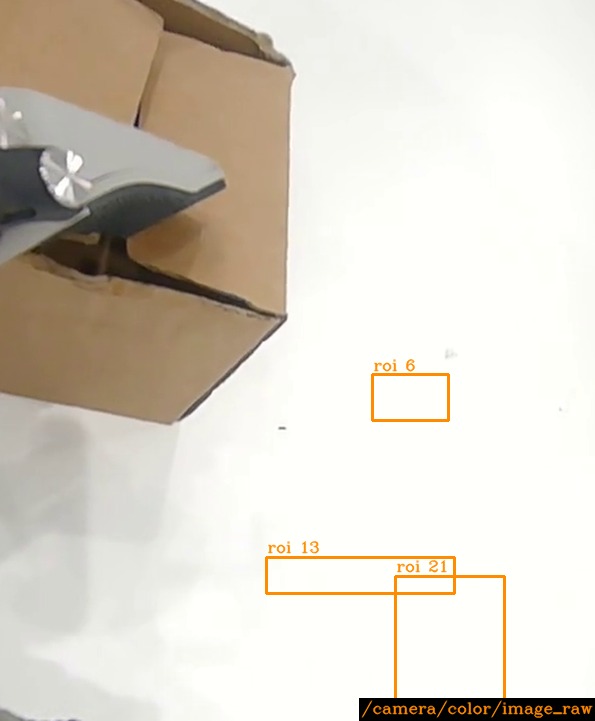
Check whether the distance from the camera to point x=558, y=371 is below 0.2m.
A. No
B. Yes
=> A.
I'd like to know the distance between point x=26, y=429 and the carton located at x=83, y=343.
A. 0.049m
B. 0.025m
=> A.
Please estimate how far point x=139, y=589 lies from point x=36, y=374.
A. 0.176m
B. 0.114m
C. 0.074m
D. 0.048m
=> C.
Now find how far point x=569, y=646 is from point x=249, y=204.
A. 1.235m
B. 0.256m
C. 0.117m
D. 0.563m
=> B.
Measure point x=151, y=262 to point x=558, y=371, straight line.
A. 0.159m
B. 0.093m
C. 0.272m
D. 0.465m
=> C.
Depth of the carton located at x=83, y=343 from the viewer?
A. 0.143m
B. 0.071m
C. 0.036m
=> A.
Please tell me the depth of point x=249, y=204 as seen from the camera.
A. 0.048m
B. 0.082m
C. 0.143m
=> C.
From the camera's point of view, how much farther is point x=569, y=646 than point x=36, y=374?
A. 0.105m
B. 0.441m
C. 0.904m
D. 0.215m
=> A.
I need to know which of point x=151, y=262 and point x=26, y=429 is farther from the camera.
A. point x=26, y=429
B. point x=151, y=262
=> A.
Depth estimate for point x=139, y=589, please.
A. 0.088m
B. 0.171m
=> B.
